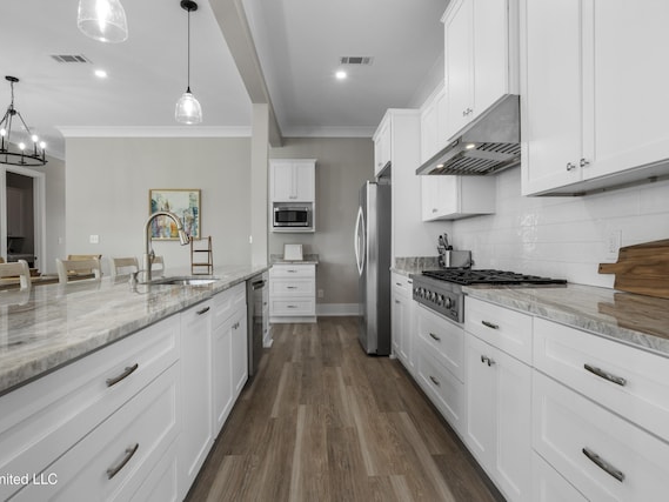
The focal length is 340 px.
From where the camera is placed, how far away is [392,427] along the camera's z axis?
2.01 meters

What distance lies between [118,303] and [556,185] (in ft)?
5.71

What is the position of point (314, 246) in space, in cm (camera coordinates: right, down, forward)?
(-31, -7, 527)

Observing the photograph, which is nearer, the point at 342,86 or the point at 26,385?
the point at 26,385

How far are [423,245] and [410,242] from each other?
0.41 feet

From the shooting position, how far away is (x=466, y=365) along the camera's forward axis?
1697mm

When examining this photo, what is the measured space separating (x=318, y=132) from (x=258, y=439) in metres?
4.43

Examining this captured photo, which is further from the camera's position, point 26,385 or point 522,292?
point 522,292

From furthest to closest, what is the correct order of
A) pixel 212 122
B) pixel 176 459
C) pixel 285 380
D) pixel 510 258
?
pixel 212 122 > pixel 285 380 > pixel 510 258 > pixel 176 459

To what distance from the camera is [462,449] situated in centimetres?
177

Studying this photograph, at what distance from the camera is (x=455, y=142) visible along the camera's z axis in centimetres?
190

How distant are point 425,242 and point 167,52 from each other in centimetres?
305

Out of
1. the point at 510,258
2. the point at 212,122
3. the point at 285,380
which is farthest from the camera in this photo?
the point at 212,122

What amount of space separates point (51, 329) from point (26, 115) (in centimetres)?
570

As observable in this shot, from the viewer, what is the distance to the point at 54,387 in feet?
2.14

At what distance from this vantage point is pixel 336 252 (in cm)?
528

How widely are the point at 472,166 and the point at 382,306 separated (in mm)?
1578

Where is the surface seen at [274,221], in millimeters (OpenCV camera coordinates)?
(-865, -425, 4923)

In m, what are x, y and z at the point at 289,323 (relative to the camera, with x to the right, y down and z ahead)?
(-0.61, 1.00, 4.69)

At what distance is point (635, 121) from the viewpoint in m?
1.09

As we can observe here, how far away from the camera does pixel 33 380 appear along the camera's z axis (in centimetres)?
61

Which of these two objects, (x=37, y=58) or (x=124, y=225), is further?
(x=124, y=225)

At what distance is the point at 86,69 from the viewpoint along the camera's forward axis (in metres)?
3.57
